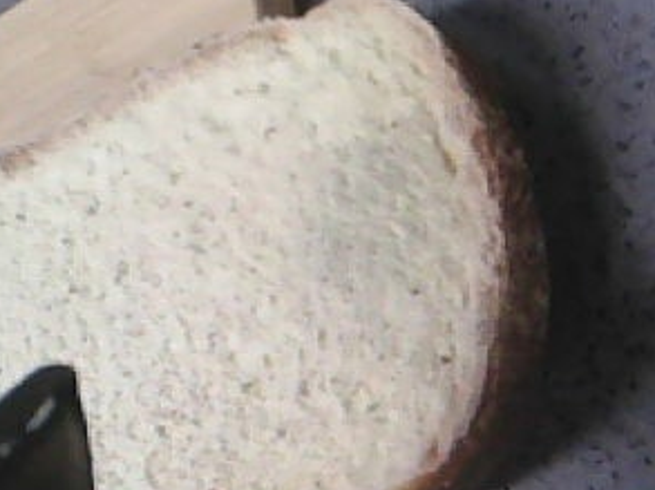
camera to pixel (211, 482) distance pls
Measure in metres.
0.201 metres.
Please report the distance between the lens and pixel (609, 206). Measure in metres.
0.203 metres.
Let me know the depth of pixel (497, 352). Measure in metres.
0.174 metres.
